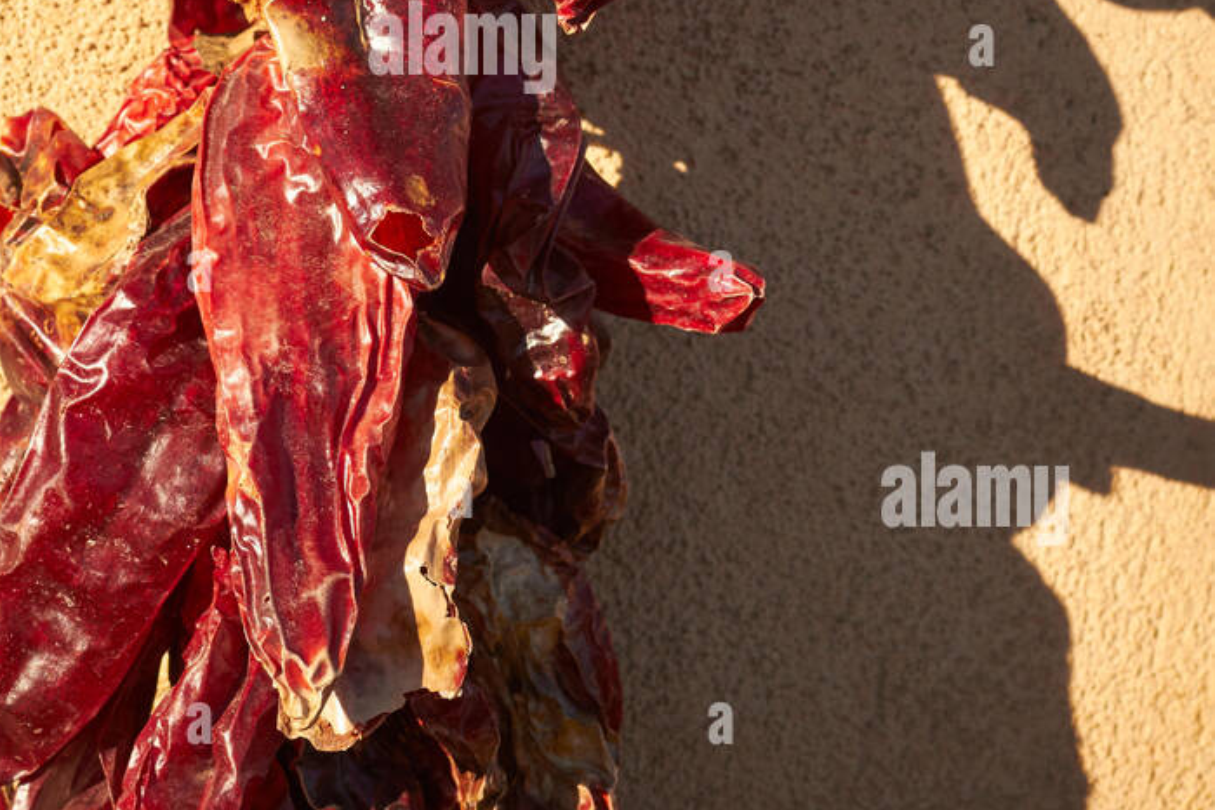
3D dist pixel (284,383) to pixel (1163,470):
26.6cm
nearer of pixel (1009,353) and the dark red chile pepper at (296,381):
the dark red chile pepper at (296,381)
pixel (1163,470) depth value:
71.1cm
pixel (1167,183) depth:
71.1cm
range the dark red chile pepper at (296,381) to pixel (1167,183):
26.4cm
